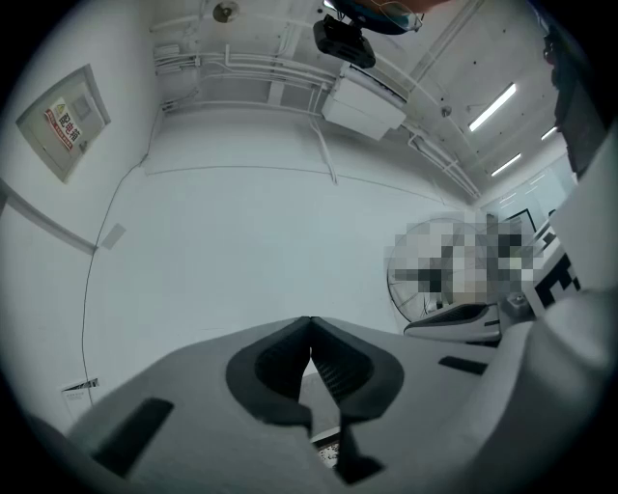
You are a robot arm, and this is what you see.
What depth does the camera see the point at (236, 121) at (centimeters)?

Roughly 127.4 centimeters.

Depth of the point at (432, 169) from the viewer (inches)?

Looks like 117.0 inches.

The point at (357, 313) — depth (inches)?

Roughly 37.8 inches.

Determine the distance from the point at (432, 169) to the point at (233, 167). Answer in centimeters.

Around 460.6 centimeters, point to point.

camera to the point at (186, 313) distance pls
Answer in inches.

Estimated at 24.9 inches.

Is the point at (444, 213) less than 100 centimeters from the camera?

No

